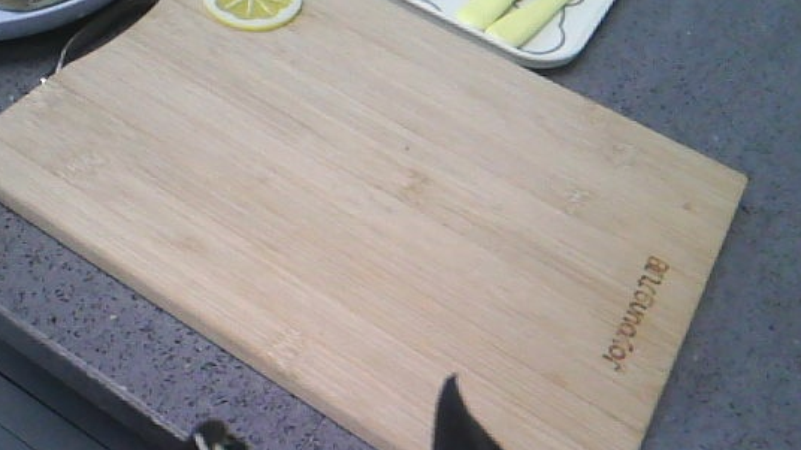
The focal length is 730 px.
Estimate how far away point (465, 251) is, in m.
0.349
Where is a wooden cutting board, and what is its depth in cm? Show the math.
Location: (371, 204)
Edges: (73, 65), (669, 370)
Size in pixels = sqrt((669 - 73)^2 + (370 - 65)^2) = 670 px
Real size ≈ 32.6 cm
Depth = focal length * real size / size in pixels = 730 * 32.6 / 670 = 35.5 cm
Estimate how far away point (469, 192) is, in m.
0.370
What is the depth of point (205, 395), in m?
0.313
